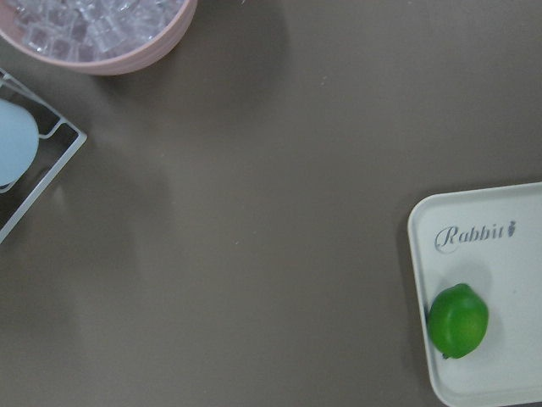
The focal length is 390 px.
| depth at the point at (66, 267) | 41.1 centimetres. |
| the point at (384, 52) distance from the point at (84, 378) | 46.5 centimetres. |
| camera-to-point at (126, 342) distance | 40.7 centimetres. |
